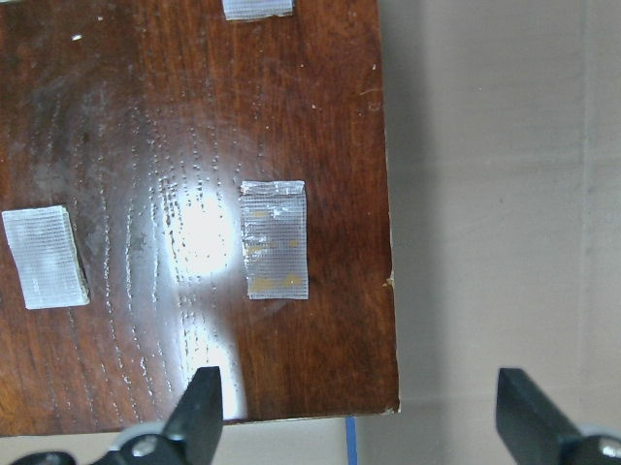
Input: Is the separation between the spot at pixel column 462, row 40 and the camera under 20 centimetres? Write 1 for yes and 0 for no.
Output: 0
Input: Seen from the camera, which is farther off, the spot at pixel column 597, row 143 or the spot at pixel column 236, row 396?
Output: the spot at pixel column 597, row 143
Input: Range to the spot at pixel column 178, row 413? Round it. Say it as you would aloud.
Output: eleven centimetres
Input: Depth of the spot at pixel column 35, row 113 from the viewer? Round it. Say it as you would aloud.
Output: twenty-one centimetres
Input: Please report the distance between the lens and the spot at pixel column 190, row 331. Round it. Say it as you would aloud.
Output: twenty-three centimetres
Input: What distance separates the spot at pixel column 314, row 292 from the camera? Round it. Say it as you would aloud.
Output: twenty-three centimetres
